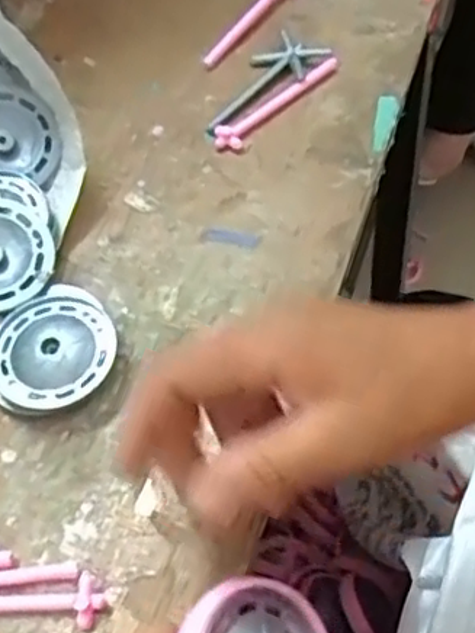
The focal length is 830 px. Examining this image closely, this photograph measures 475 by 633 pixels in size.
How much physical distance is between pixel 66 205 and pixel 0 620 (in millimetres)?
209

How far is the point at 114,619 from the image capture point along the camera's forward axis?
319mm

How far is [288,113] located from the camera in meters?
0.46

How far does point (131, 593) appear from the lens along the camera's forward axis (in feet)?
1.06

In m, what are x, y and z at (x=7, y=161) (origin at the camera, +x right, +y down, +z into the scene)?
(-0.118, -0.078, 0.438)

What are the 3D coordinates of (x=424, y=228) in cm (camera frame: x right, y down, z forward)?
(30.4, -13.8, 135.3)

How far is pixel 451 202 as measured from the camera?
135.3 centimetres

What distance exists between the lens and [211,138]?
0.46 metres

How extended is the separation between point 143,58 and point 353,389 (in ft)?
1.01

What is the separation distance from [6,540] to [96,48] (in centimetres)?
30.0

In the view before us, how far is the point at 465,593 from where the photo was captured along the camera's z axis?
15.40 inches

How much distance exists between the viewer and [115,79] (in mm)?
494

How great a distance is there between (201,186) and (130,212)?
0.04 meters

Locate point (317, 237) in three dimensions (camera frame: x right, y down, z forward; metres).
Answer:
(0.040, -0.038, 0.417)

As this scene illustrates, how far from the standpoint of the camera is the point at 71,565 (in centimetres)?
32.9

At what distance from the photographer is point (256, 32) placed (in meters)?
0.49
